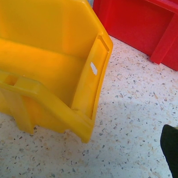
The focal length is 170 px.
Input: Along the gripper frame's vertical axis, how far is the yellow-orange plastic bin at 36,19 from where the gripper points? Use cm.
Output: 3.7 up
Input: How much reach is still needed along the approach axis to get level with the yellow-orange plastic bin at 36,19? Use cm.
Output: 13.5
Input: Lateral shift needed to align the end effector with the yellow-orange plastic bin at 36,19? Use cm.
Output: 4.9 left
